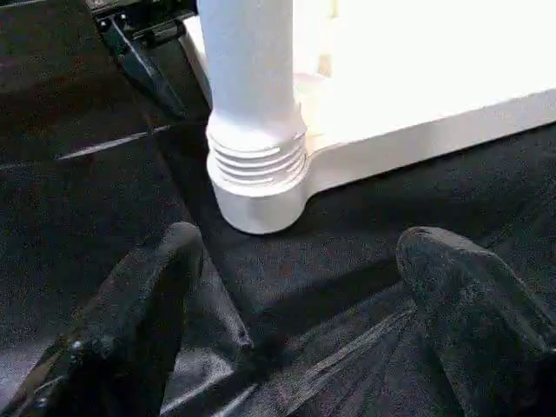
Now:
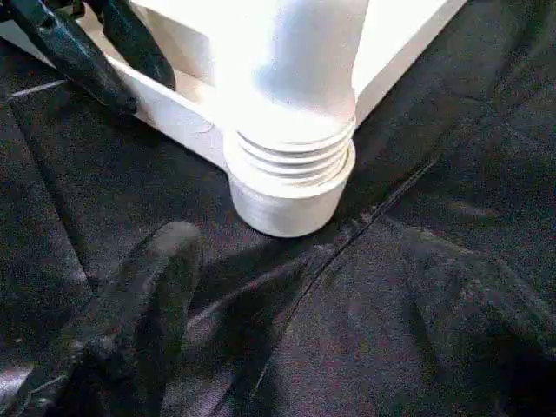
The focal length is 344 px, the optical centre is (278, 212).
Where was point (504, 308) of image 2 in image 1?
on the gripper
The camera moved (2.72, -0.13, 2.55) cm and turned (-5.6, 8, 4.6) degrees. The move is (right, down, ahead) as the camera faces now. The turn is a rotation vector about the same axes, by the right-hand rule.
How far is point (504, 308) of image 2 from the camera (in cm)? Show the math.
Match in image 1: it moves with the camera, so can't triangulate
Estimated depth ≈ 6.3 cm
